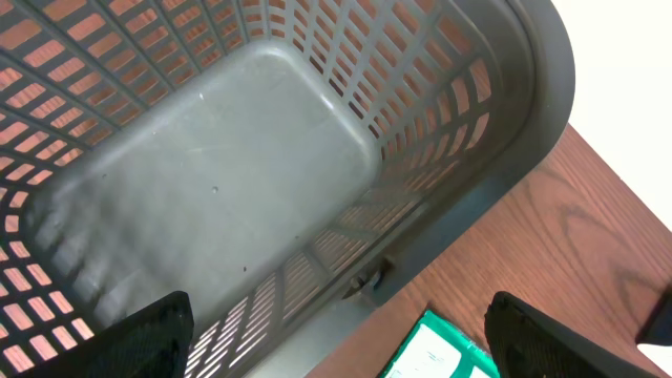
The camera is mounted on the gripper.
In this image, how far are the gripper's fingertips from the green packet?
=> 0.372m
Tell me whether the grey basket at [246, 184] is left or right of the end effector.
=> left
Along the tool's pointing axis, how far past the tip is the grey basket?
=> 0.299m
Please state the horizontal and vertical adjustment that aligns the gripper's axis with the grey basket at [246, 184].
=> 0.110m left, 0.102m down
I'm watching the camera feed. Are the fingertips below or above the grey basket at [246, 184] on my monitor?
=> below
